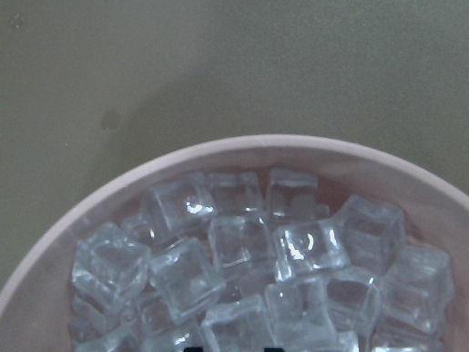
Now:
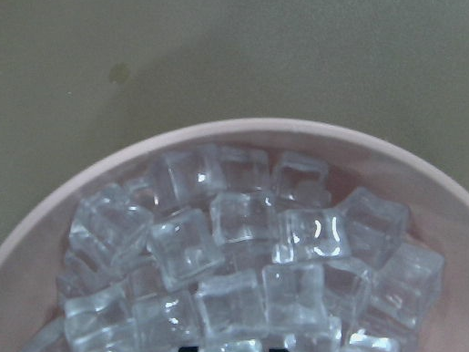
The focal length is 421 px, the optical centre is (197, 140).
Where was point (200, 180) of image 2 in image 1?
[192, 208]
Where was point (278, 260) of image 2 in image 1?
[280, 278]
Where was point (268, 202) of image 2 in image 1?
[261, 222]
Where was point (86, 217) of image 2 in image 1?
[87, 260]
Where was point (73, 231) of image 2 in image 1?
[75, 275]
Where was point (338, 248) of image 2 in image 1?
[339, 259]
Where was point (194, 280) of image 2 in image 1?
[200, 310]
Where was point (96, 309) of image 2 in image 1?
[108, 351]
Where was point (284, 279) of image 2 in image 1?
[289, 297]
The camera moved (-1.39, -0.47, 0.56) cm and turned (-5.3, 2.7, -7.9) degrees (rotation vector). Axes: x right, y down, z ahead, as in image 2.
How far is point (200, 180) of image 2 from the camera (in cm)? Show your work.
In image 1: (192, 208)
Lens distortion: small
With the camera's turn undone = (192, 208) rotated by (5.3, -2.7, 7.9) degrees = (166, 166)
Shift in x = 166 - 200 = -34 px
Pixels from centre = 166 - 197 = -31 px
Depth = (focal length * move right - pixels from centre * move ahead) / shift = (421 * (-1.39) - (-31) * 0.56) / (-34) = (-585.19 - (-17.36)) / (-34) = -567.83 / (-34) = 16.7 cm
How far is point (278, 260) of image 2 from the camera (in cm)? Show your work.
In image 1: (280, 278)
Lens distortion: small
With the camera's turn undone = (280, 278) rotated by (5.3, -2.7, 7.9) degrees = (241, 244)
Shift in x = 241 - 278 = -37 px
Pixels from centre = 241 - 197 = 44 px
Depth = (focal length * move right - pixels from centre * move ahead) / shift = (421 * (-1.39) - 44 * 0.56) / (-37) = (-585.19 - 24.64) / (-37) = -609.83 / (-37) = 16.5 cm
